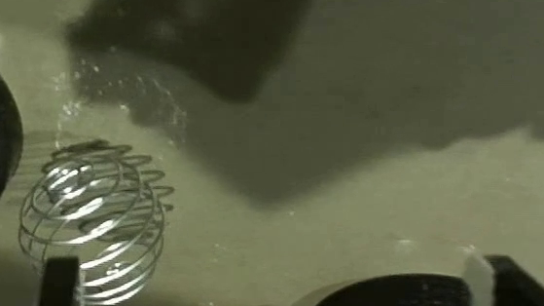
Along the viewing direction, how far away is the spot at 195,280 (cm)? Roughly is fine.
approx. 32 centimetres
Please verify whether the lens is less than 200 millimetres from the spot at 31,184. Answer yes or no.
no
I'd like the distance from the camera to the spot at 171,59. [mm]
approx. 235 millimetres
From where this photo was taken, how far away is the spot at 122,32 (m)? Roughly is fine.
approx. 0.23 metres
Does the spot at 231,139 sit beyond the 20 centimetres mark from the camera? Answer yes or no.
yes
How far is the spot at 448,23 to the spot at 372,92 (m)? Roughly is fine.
approx. 0.03 metres
